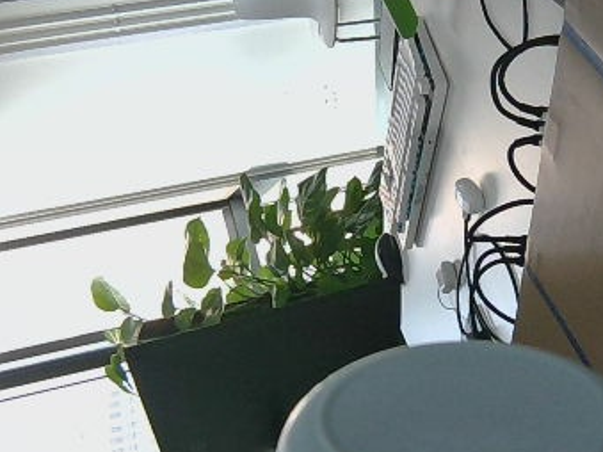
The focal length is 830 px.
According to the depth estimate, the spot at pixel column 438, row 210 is 122.4 centimetres from the camera.
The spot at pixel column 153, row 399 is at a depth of 97.2 centimetres.
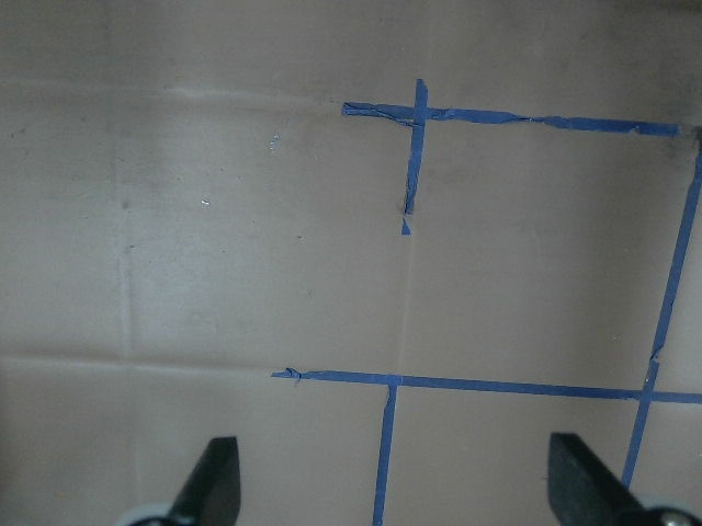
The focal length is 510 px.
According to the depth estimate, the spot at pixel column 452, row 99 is 41.5 centimetres from the camera.
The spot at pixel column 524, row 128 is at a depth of 42.0 centimetres.
